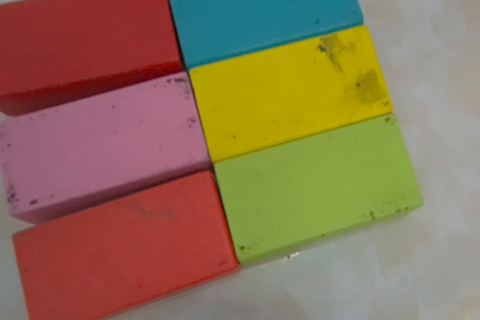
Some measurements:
* **true width of the rectangle at pixel (315, 186):** 1 inch
* **the yellow block depth (from camera):** 5 inches
* **the yellow block grasp width:** 1 inch
* **the yellow block maximum length:** 2 inches
* **length of the rectangle at pixel (315, 186):** 2 inches
